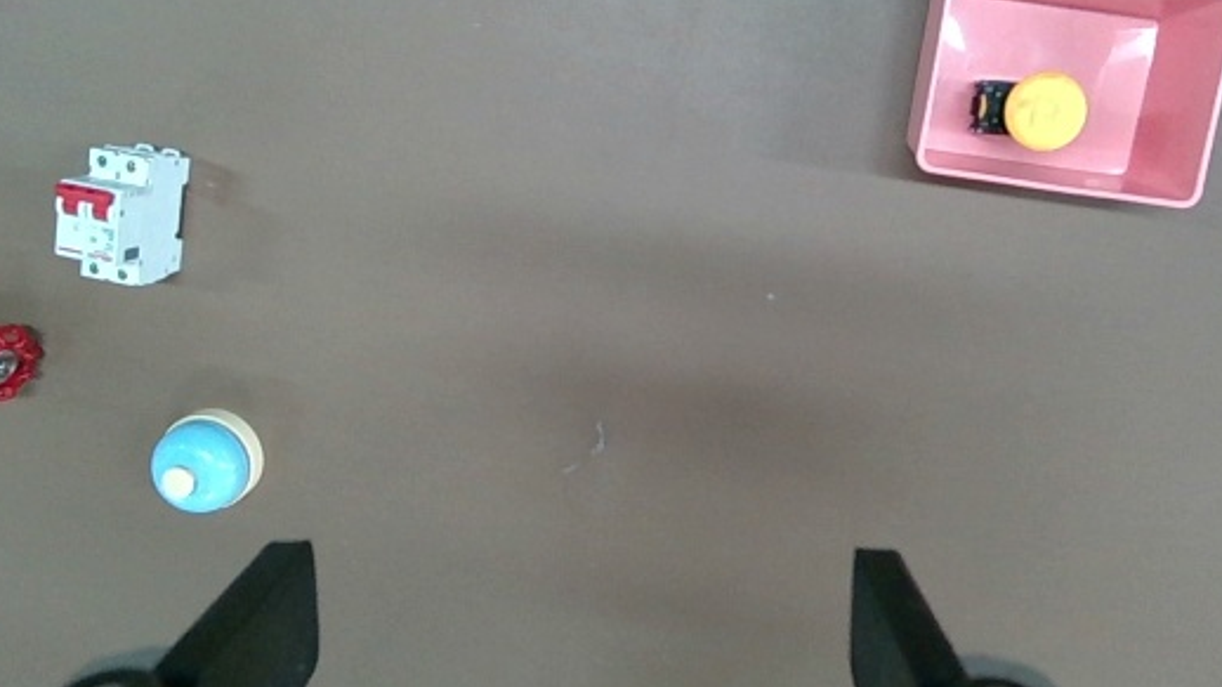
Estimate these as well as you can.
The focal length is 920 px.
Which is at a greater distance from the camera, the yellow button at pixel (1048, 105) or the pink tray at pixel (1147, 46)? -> Probably the pink tray.
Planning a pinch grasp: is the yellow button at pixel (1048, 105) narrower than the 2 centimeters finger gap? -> nope
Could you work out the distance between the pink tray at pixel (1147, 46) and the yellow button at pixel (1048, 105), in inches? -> That's roughly 4.7 inches.
